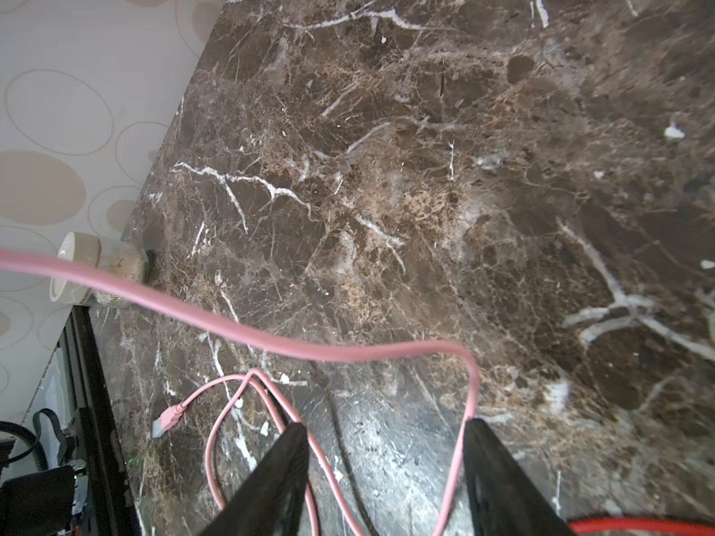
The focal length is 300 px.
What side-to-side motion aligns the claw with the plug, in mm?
201 mm left
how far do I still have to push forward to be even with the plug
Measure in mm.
approximately 139 mm
